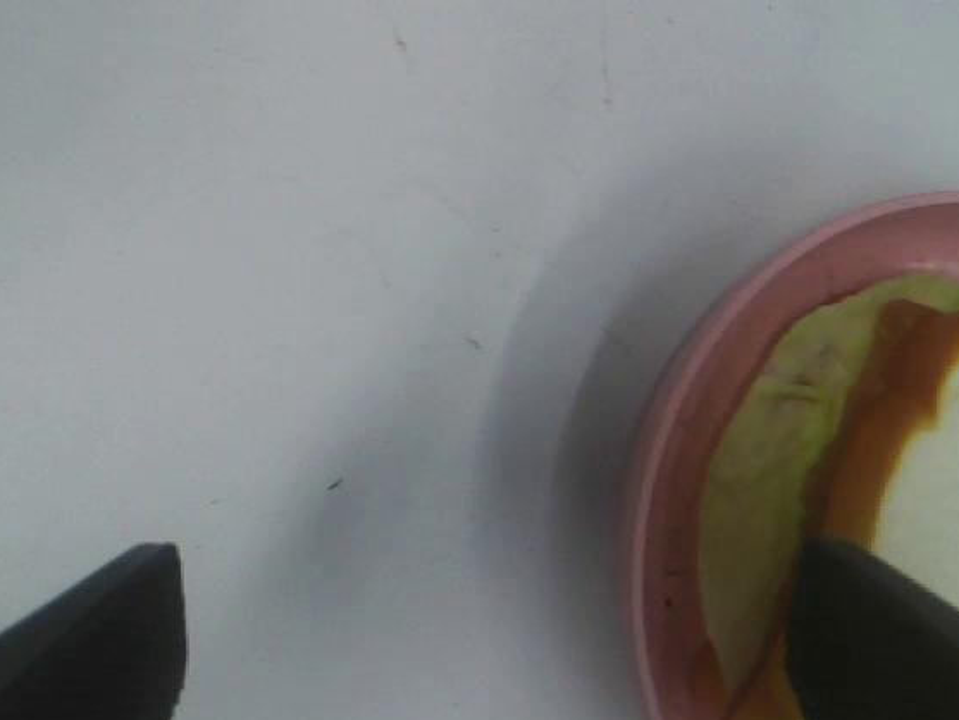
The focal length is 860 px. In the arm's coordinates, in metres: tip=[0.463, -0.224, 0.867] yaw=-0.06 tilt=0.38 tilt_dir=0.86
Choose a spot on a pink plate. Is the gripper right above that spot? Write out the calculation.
Pink plate: pixel (670, 517)
Where the gripper would land: (377, 465)
Gap right in the picture ≈ 0.081 m
Gap up in the picture ≈ -0.016 m
Picture right, in the arm's axes = (cos(yaw), sin(yaw)) = (cos(-0.06), sin(-0.06)) = (0.998, -0.060)
Picture up, in the arm's axes = (-sin(yaw), cos(yaw)) = (0.060, 0.998)
Move = gap right * picture right + gap up * picture up = 0.081 * (0.998, -0.060) + (-0.016) * (0.060, 0.998) = (0.080, -0.021) m
New position = tip + move = (0.463, -0.224) + (0.080, -0.021) = (0.543, -0.245) m
Distance to move = sqrt(0.080^2 + (-0.021)^2) = 0.083 m
Lined up (within 0.02 m)? 0.083 >= 0.02, so no
